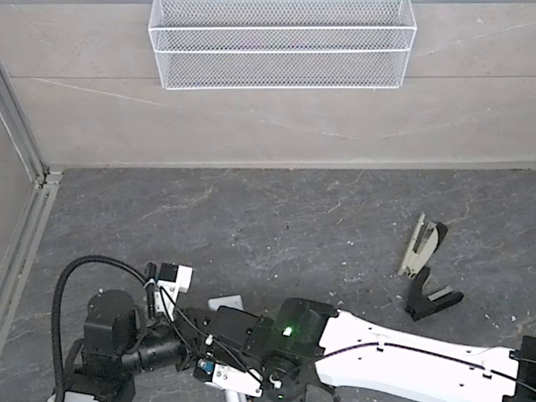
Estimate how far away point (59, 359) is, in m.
0.635
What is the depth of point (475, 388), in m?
0.473
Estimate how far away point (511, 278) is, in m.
1.042
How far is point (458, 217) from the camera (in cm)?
114.6
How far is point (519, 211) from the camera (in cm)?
115.3
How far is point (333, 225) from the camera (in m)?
1.128
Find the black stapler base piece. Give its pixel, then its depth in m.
(419, 305), 0.987 m
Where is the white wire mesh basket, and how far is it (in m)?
(187, 55), 1.003 m
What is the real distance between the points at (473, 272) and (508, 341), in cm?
14.6
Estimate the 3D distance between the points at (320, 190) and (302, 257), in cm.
18.8
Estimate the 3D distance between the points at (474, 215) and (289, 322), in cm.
73.4
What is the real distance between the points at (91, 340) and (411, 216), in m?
0.722
